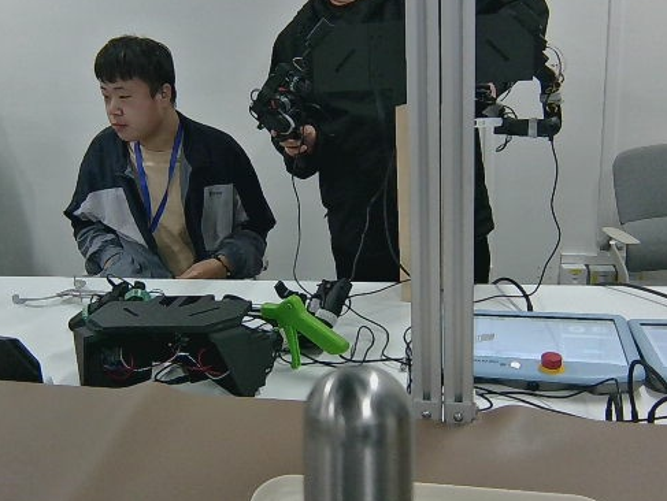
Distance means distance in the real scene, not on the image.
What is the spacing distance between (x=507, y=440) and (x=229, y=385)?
470 millimetres

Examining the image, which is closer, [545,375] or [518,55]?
[545,375]

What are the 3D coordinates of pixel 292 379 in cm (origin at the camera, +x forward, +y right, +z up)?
(101.9, -6.6, -20.7)

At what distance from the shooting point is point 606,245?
8.029 feet

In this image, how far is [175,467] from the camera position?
2.074 feet

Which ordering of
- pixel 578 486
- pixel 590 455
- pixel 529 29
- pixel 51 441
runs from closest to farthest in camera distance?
pixel 578 486, pixel 590 455, pixel 51 441, pixel 529 29

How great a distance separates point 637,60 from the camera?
237.0cm

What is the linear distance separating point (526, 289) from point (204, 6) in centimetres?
186.4

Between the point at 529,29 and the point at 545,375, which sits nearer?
the point at 545,375

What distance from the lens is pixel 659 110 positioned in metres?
2.410

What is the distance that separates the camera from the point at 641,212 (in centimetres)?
227.0

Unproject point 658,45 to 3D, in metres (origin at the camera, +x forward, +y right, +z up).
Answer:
(2.345, 1.184, 0.749)

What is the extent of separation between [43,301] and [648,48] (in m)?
2.214

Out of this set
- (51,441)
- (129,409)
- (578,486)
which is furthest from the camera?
(129,409)

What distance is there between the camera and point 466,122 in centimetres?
59.2

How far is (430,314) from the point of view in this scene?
25.67 inches

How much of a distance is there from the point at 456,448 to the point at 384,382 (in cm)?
56.0

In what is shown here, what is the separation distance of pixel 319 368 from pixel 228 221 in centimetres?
73.7

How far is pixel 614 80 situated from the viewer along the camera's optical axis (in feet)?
7.877

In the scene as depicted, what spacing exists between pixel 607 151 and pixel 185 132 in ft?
5.469

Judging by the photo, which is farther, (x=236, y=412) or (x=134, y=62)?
(x=134, y=62)

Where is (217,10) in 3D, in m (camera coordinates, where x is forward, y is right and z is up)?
(2.535, -0.474, 0.981)

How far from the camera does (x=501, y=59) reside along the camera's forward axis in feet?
3.763
